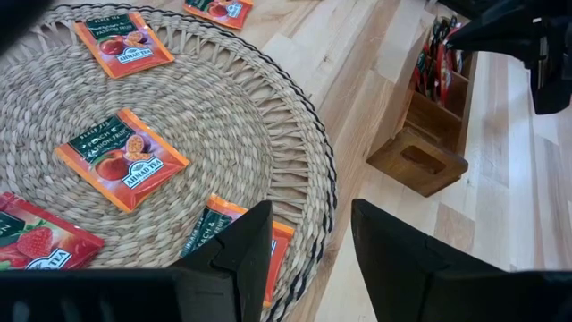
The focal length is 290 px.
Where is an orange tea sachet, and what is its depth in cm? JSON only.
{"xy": [118, 155], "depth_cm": 22.9}
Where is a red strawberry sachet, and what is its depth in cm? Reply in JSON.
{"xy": [45, 244], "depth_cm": 18.8}
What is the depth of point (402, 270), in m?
0.07
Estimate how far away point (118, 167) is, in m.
0.22
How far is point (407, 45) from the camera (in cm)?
45.5
